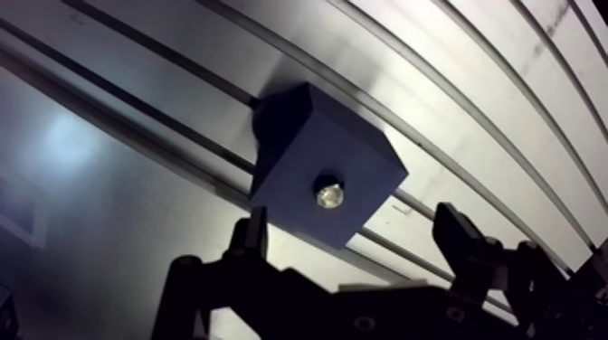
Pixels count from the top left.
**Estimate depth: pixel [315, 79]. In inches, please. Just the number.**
9.9

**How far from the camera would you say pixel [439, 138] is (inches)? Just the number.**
10.7

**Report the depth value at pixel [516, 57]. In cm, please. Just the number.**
23.7

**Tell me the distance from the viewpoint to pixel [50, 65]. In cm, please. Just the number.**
23.9

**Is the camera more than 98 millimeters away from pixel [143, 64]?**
yes

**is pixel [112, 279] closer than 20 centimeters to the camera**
no

